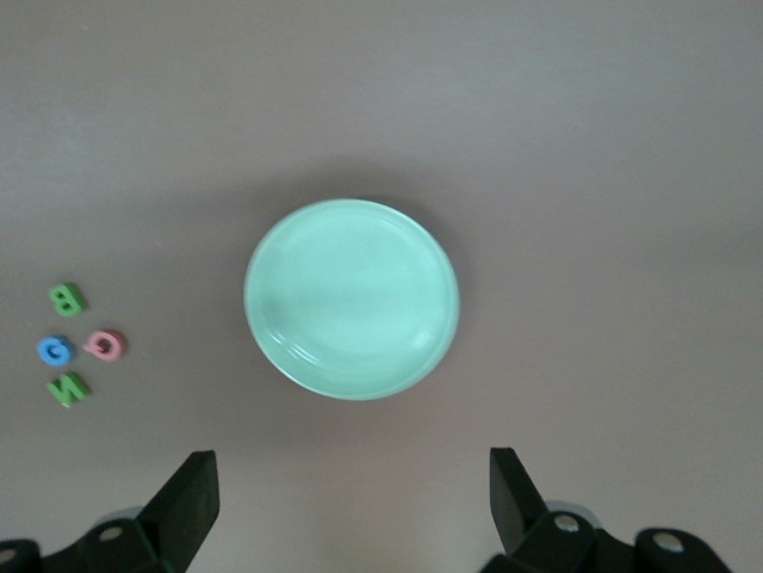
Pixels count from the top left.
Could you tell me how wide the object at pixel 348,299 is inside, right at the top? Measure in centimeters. 19.0 centimetres
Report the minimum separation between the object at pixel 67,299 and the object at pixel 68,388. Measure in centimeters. 6.8 centimetres
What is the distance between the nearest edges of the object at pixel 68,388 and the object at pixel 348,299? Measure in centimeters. 21.1 centimetres
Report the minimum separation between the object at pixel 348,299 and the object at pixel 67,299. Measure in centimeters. 17.5 centimetres
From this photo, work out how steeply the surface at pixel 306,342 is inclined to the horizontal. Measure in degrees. 10 deg
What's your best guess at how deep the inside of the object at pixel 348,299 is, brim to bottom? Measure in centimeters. 2.2 centimetres
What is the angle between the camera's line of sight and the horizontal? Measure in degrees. 73 deg
